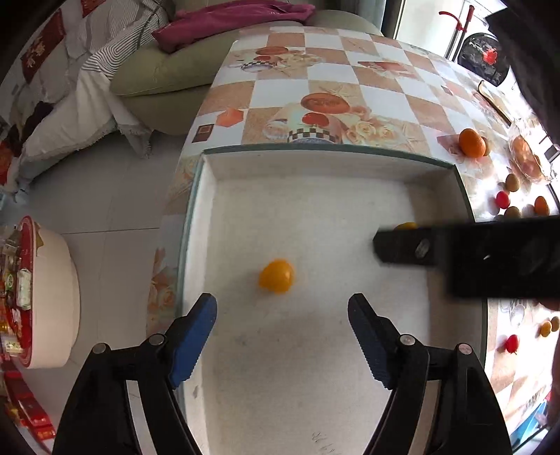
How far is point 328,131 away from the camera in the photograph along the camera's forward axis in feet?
0.608

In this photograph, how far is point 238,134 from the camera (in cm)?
18.8

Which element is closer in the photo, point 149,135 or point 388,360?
point 388,360

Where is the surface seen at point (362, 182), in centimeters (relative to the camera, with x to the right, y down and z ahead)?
(6.5, -4.6, 16.4)

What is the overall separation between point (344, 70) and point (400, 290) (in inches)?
11.19

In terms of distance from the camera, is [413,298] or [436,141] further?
[436,141]

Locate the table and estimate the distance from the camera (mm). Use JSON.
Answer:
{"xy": [385, 102], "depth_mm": 200}

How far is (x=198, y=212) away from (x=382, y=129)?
192 mm

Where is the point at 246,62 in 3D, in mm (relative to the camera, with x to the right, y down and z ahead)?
(-52, -262, 238)

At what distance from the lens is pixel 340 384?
0.118m

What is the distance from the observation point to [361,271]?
0.465 ft

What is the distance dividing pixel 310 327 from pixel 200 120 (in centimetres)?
22.6

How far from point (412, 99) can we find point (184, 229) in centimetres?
30.5

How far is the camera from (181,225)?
0.536 feet

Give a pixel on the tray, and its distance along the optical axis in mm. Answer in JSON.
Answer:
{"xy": [315, 154], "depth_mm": 146}

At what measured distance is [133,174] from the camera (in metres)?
0.875

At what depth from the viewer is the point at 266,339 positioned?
13.1 centimetres

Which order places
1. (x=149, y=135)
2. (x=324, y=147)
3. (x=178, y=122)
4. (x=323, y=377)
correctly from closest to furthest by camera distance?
(x=323, y=377) → (x=324, y=147) → (x=178, y=122) → (x=149, y=135)

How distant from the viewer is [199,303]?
3.89 inches
